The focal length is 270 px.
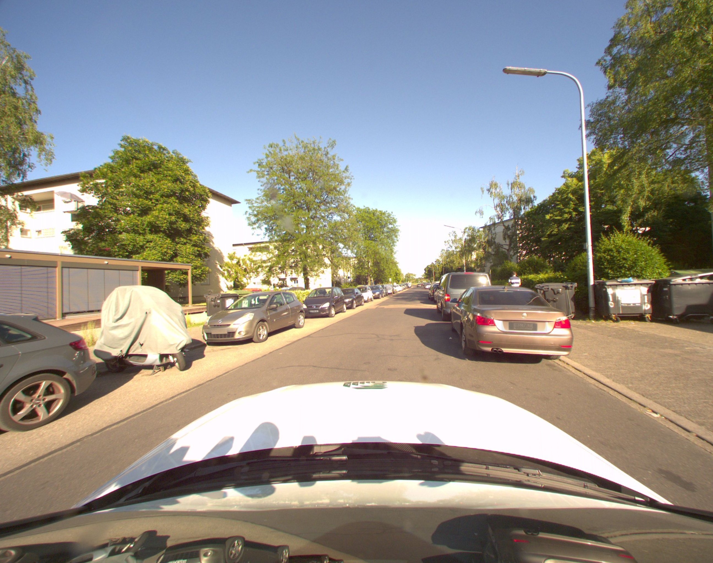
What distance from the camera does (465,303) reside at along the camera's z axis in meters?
6.22

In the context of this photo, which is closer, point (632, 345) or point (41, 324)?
point (41, 324)

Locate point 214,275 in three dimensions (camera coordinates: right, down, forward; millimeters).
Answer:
(-17492, -486, 31806)

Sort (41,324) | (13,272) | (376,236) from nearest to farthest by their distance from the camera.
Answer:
(41,324) → (13,272) → (376,236)

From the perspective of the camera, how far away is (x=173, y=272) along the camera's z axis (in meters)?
20.6

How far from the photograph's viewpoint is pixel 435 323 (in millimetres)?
10108

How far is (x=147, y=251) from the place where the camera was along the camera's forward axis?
65.4 feet

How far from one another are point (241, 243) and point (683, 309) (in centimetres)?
7140

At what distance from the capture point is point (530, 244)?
154 ft

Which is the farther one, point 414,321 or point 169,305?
point 414,321

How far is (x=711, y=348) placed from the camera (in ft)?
16.6

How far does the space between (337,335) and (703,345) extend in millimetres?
8035

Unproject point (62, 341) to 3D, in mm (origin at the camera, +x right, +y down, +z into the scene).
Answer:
(-3966, 805, 3534)

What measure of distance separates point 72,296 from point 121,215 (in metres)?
11.2

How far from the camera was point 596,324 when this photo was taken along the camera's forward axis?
813 cm

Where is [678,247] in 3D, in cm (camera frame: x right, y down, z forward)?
(3762, -377, 3164)

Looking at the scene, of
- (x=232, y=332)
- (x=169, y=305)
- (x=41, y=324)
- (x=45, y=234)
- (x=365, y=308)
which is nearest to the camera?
(x=41, y=324)

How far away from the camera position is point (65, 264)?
11.2m

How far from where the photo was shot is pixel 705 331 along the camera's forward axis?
6477mm

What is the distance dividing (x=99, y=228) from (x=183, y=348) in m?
20.0

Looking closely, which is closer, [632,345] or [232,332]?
[632,345]

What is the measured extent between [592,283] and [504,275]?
13700mm

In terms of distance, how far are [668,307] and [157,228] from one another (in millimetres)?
27089
